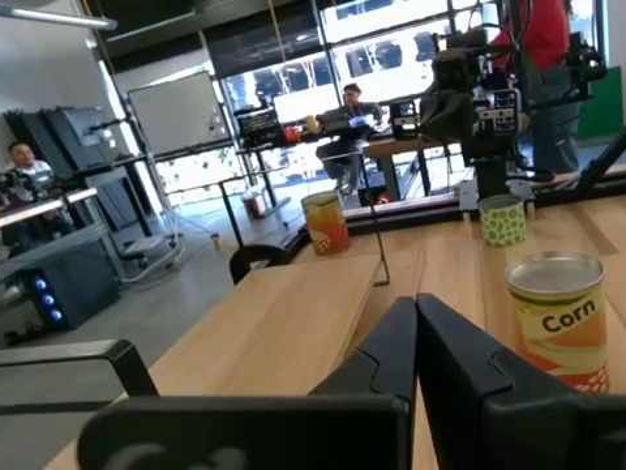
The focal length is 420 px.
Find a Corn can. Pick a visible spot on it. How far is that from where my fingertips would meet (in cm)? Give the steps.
Where the fingertips would meet: at (412, 313), depth: about 11.0 cm
Corn can: at (321, 204), depth: about 69.8 cm
Forward = object depth - fingertip depth = 69.8 - 11.0 = 58.8 cm
Right of the fingertips: about -9.6 cm
Down from the fingertips: about -7.6 cm
Straight-line distance = sqrt(forward^2 + right^2 + down^2) = sqrt(58.8^2 + (-9.6)^2 + (-7.6)^2) = 60.1 cm
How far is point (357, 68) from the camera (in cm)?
396.5
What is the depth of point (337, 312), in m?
0.436
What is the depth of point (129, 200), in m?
3.924
